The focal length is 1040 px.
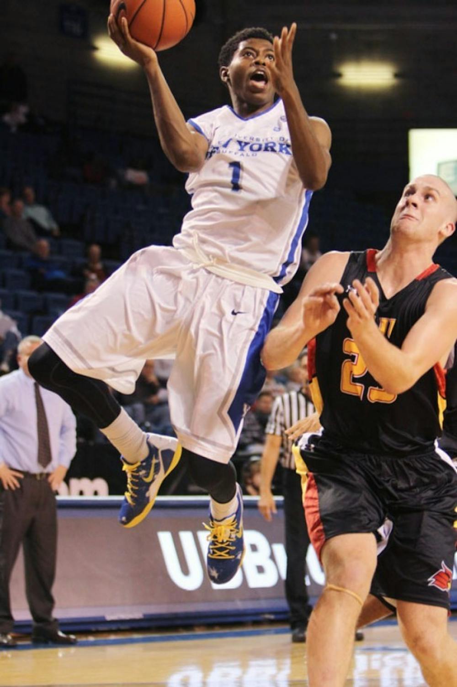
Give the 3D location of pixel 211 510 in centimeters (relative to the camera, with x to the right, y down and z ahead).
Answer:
(-8, 77, 482)

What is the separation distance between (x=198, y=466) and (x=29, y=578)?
377 cm

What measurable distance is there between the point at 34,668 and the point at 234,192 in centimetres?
353

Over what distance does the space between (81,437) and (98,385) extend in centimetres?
601

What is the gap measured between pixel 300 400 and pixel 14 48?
12630mm

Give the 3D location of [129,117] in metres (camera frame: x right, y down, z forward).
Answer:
(-1.89, -4.29, 19.83)

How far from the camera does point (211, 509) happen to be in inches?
190

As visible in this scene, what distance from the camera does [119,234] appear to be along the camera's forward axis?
16062 millimetres

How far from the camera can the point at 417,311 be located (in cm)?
403

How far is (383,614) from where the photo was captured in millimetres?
4387

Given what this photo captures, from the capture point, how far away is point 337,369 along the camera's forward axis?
4117 mm

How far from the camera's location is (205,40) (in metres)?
20.4

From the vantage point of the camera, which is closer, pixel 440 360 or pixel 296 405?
pixel 440 360

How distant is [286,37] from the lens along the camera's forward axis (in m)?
3.90

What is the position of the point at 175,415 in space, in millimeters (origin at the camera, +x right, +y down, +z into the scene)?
(-223, 305, 4414)

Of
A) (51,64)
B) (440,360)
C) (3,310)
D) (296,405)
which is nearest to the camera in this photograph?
(440,360)

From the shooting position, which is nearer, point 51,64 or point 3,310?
point 3,310

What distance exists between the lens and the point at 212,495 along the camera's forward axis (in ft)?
15.5

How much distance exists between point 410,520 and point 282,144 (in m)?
1.70

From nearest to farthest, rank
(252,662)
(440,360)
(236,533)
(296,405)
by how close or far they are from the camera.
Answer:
(440,360), (236,533), (252,662), (296,405)

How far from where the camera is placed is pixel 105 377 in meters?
4.42

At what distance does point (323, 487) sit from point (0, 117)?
1424 cm

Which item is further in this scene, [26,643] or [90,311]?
[26,643]
